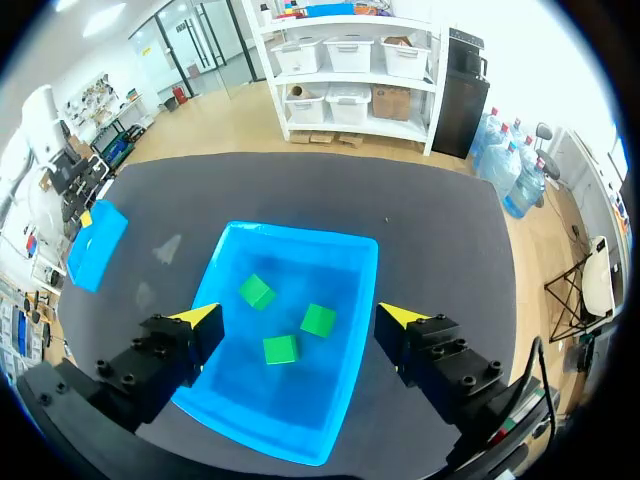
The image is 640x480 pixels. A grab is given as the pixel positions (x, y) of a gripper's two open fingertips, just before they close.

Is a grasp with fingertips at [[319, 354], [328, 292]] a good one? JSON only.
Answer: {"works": true}

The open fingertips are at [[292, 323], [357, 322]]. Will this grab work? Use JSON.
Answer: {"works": false, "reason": "blocked"}

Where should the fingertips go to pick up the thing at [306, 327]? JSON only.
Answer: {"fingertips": [[302, 317], [339, 327]]}

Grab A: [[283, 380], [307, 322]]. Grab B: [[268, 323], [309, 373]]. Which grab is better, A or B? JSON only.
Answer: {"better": "B", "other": "blocked"}

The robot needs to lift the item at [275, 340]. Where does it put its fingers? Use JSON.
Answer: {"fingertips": [[271, 332], [301, 367]]}

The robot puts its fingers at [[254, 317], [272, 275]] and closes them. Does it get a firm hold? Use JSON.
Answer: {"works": true}

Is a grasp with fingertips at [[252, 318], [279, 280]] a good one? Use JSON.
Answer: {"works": true}

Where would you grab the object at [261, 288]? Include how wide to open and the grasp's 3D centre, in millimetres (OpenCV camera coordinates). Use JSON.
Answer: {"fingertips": [[254, 324], [268, 268]], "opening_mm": 75, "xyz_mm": [-59, 79, 255]}

